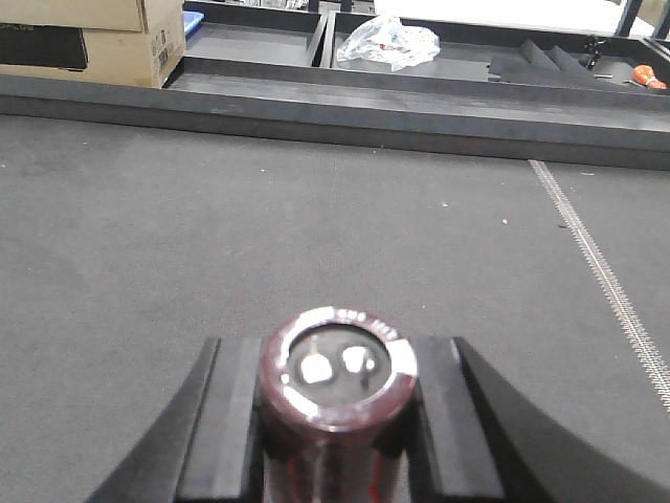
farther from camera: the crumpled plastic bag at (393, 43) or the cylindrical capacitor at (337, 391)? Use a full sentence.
Comparing how far the crumpled plastic bag at (393, 43) and the cylindrical capacitor at (337, 391) are from the camera, the farther is the crumpled plastic bag.
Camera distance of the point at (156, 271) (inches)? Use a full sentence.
The distance from the camera to the point at (156, 271) is 25.7 inches.
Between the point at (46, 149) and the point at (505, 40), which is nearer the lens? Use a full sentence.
In the comparison between the point at (505, 40) and the point at (46, 149), the closer to the camera is the point at (46, 149).
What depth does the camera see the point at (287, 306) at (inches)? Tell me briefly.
The point at (287, 306) is at a depth of 24.4 inches.
